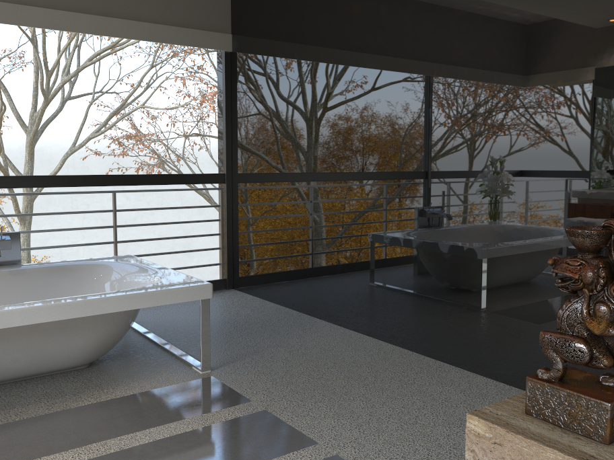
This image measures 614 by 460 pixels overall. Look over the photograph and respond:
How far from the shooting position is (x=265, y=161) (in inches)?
197

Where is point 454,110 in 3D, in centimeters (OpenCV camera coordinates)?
(83, -67, 335)

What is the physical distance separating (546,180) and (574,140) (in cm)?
24

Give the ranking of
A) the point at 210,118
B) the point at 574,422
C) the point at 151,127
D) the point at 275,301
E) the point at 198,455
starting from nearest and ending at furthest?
the point at 574,422 < the point at 198,455 < the point at 275,301 < the point at 151,127 < the point at 210,118

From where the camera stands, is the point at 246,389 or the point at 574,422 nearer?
the point at 574,422

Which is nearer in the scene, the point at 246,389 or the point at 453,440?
the point at 453,440

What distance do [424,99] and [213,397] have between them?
2.06 m

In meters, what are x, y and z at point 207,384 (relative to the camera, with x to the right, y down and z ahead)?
(-0.53, 0.82, 3.20)

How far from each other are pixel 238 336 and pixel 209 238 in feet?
11.5

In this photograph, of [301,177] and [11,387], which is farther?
[301,177]

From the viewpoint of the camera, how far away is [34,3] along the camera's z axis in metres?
4.37

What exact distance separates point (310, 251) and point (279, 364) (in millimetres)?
1243

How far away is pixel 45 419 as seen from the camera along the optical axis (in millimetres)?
2757

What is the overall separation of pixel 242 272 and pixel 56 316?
2.66 metres

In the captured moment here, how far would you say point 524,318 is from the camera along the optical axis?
309 centimetres

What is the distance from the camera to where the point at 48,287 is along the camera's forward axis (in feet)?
12.7

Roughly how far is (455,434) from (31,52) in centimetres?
565

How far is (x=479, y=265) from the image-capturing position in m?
3.29

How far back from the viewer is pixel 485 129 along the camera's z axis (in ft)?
10.5

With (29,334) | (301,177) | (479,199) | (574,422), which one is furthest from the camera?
(301,177)

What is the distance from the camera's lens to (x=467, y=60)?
10.7 ft

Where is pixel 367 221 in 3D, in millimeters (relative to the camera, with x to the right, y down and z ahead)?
(408, -57, 4006)

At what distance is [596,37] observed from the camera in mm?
2673
